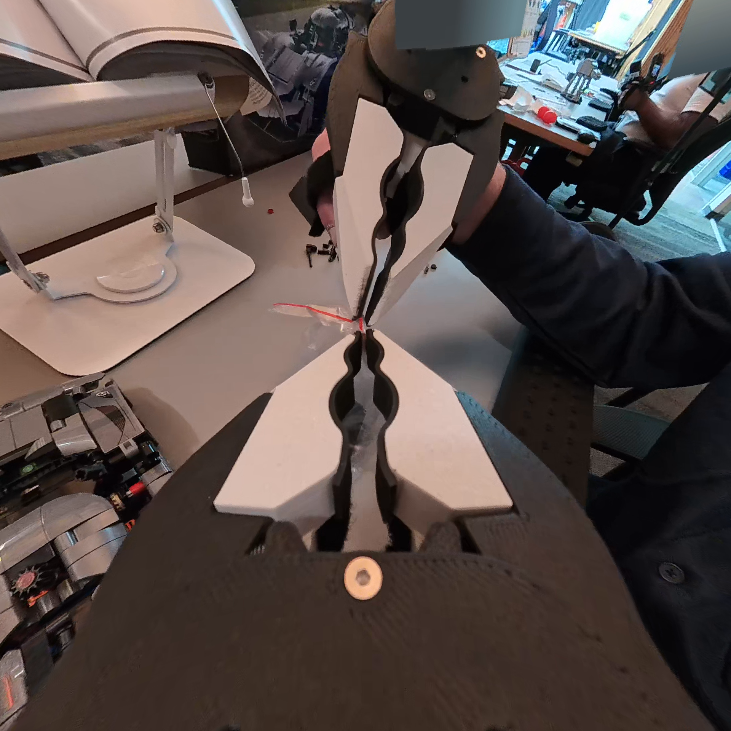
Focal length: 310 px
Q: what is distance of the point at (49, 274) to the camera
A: 318 millimeters
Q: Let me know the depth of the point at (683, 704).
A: 41 millimeters
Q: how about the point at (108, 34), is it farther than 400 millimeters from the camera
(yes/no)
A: No
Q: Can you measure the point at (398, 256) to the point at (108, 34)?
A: 234 millimeters
